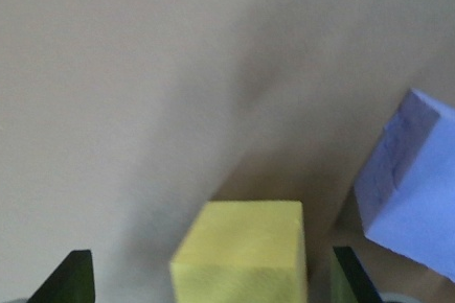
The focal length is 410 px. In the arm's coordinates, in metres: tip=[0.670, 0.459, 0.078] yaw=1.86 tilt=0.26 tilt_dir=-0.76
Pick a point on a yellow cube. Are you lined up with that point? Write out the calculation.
Yellow cube: pixel (243, 282)
Spot straight below the gripper: (251, 173)
Offset right in the image ≈ 0.008 m
Offset up in the image ≈ -0.026 m
Image right, in the arm's axes = (cos(yaw), sin(yaw)) = (cos(1.86), sin(1.86)) = (-0.285, 0.958)
Image up, in the arm's axes = (-sin(yaw), cos(yaw)) = (-0.958, -0.285)
Move = offset right · image right + offset up · image up = 0.008 · (-0.285, 0.958) + (-0.026) · (-0.958, -0.285) = (0.023, 0.015) m
New position = tip + move = (0.670, 0.459) + (0.023, 0.015) = (0.693, 0.474) m
Length of the move = √(0.023² + 0.015²) = 0.027 m
Lined up (within 0.02 m)? 0.027 ≥ 0.02, so no
